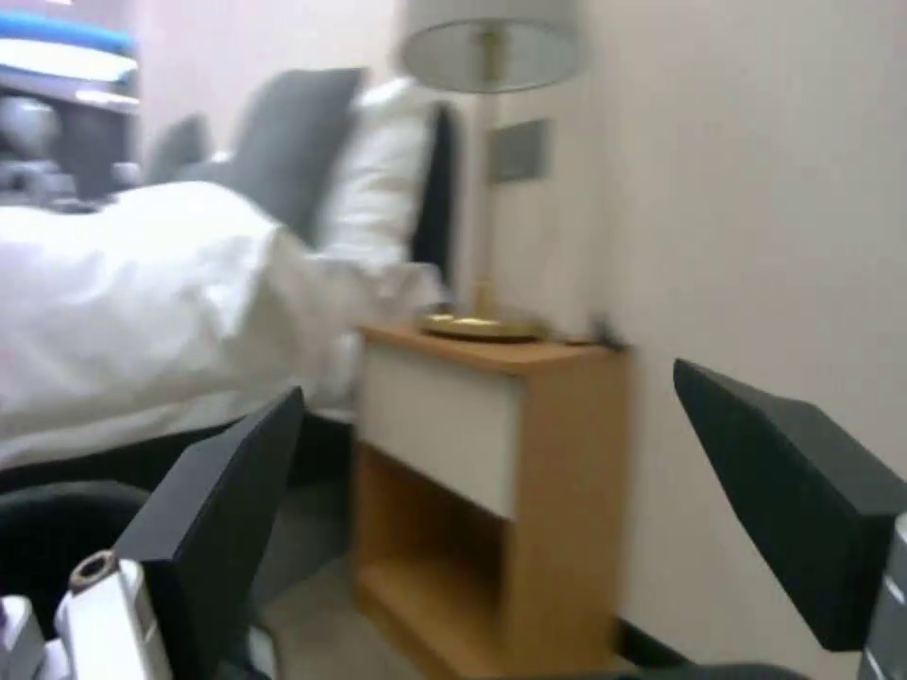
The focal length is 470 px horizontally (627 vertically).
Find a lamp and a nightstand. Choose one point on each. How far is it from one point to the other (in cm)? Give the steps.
Lamp: pixel (489, 48), depth ≈ 74.2 cm
Nightstand: pixel (492, 445), depth ≈ 62.3 cm
Difference across the image ≈ 45.5 cm
Depth difference = 74.2 - 62.3 = 11.9 cm
Straight-line distance = √(difference across the image² + depth difference²) = √(45.5² + 11.9²) = 47.0 cm
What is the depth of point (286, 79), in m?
1.07
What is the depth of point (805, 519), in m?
0.08
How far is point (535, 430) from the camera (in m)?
0.62
